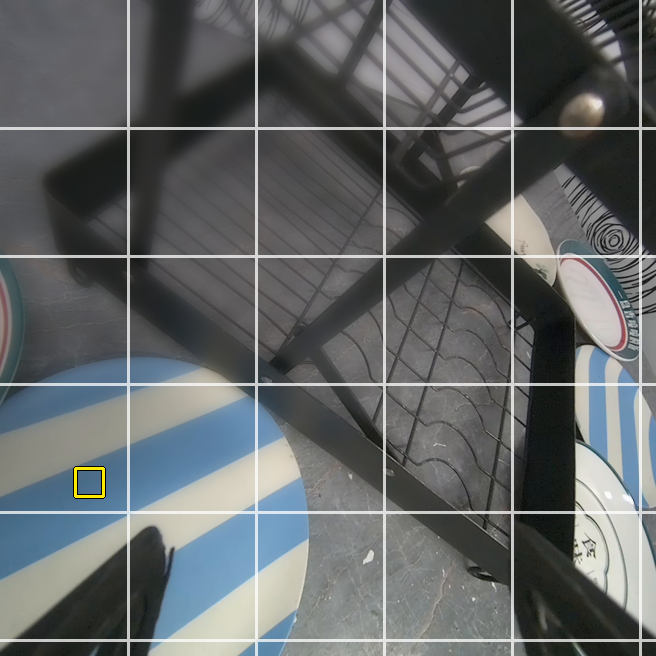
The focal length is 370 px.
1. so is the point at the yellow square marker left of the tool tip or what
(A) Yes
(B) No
A
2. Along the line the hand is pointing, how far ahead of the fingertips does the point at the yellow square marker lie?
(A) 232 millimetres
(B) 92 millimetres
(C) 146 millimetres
B
